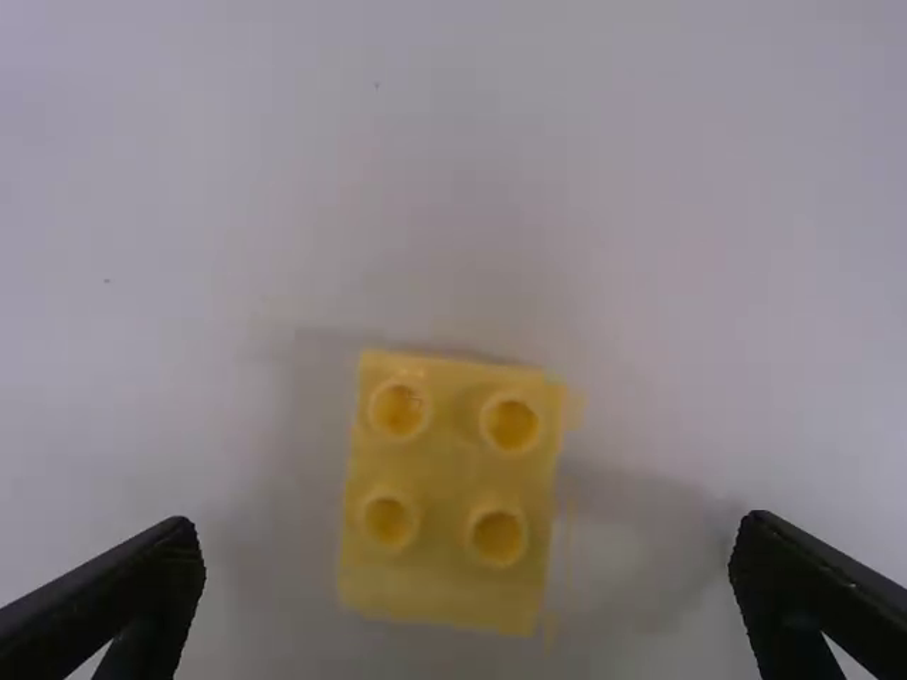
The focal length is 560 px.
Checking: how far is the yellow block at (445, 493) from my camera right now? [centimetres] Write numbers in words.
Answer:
Nine centimetres.
